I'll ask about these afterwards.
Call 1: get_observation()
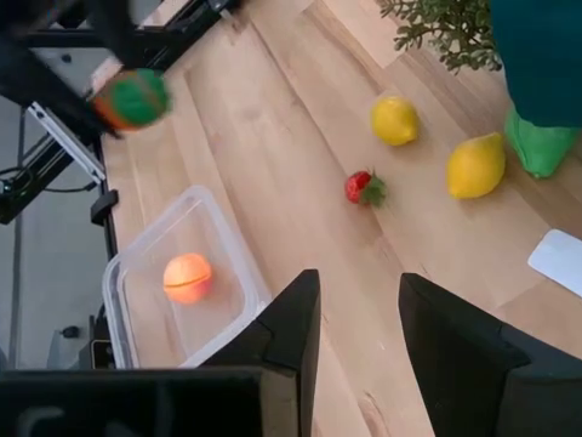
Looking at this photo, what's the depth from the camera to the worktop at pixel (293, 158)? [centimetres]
roughly 44.9 centimetres
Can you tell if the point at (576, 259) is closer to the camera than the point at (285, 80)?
yes
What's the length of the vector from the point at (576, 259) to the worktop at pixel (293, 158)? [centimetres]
roughly 28.8 centimetres
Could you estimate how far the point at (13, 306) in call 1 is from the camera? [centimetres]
roughly 226.0 centimetres
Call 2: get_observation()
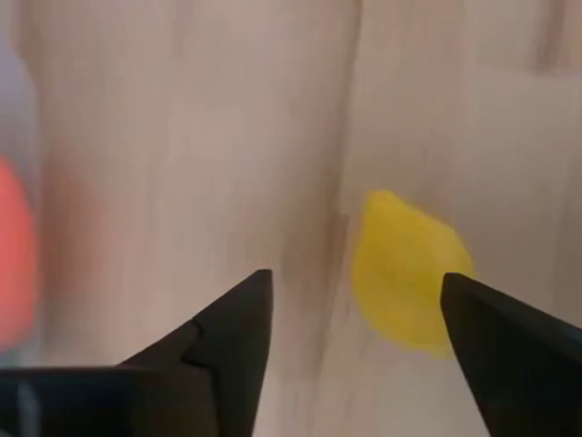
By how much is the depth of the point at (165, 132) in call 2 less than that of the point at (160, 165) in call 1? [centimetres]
41.8 centimetres
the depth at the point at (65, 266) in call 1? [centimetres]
roughly 211.9 centimetres
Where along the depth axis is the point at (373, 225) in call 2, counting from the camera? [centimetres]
roughly 16.1 centimetres
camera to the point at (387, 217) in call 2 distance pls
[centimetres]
roughly 16.0 centimetres
